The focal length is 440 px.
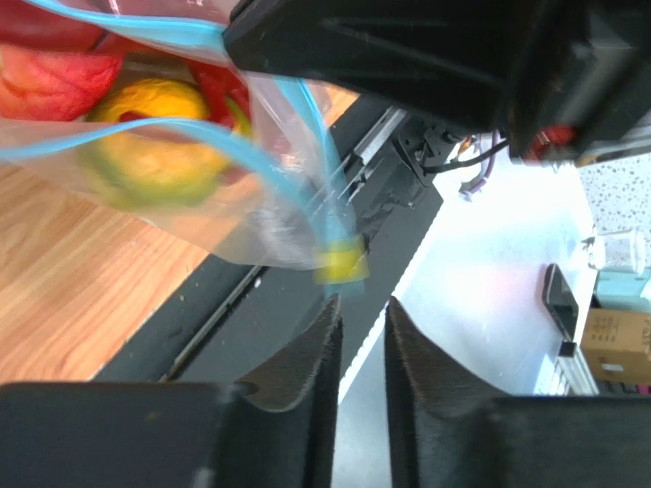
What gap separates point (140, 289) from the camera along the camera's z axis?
27.6 cm

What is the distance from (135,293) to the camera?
0.274 meters

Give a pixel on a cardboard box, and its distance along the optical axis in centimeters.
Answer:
(619, 346), 286.3 centimeters

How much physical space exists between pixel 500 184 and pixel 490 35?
1.758 ft

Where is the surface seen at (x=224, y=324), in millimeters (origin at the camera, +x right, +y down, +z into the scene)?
(-68, 56, 309)

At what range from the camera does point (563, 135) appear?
0.097m

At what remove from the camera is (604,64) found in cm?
7.4

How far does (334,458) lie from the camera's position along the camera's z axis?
14.43 inches

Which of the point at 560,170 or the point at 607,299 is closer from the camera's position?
the point at 560,170

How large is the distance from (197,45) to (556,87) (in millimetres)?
101

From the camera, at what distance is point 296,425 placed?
0.046 metres

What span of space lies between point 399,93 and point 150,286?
0.214m

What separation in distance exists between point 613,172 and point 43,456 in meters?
2.619

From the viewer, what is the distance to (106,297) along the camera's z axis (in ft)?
0.864

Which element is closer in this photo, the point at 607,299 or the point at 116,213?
the point at 116,213

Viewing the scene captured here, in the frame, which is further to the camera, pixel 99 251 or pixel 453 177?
pixel 453 177

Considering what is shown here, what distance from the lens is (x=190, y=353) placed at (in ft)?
0.970

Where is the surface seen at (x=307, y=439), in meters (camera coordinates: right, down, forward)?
(-0.002, 0.023, 0.052)
